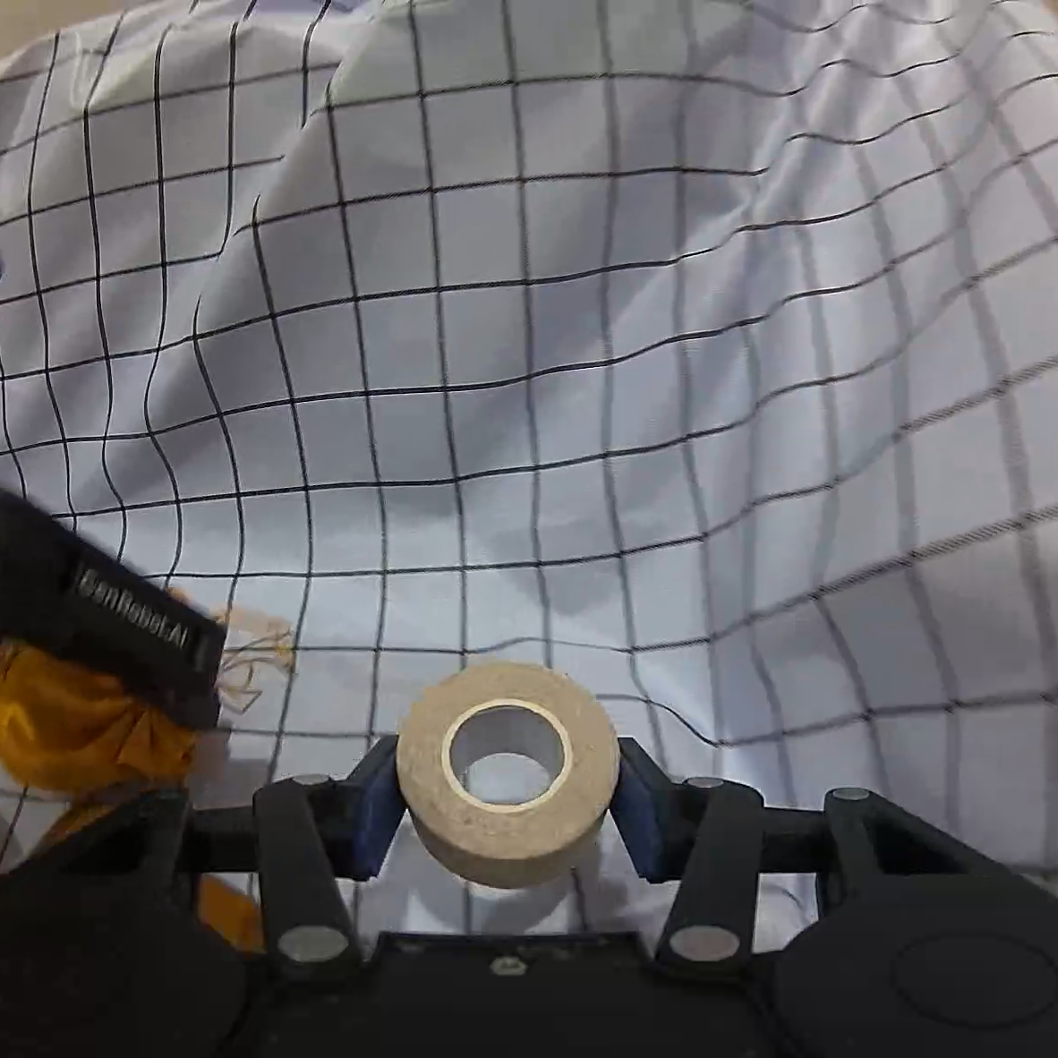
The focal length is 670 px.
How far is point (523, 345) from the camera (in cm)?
23.1
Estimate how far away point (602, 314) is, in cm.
22.7
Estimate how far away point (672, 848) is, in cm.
9.3
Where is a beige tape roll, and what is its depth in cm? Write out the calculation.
Position in the image: (523, 709)
Edges: (398, 775), (616, 775)
Apparent span = 616 - 398 = 218 px
Real span ≈ 4.0 cm
Distance from the camera = focal length * real span / apparent span = 670 * 4.0 / 218 = 12.3 cm
